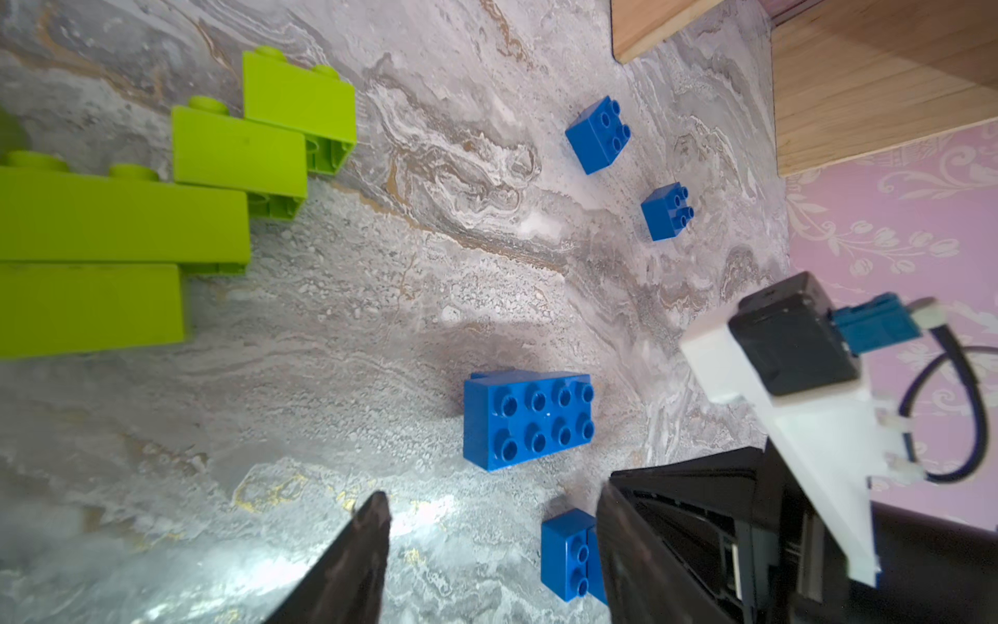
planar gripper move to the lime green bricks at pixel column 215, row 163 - Left by 0.077 metres, up by 0.077 metres
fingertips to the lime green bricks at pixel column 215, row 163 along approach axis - 0.041 metres
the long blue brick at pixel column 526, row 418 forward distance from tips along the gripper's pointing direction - 0.051 metres
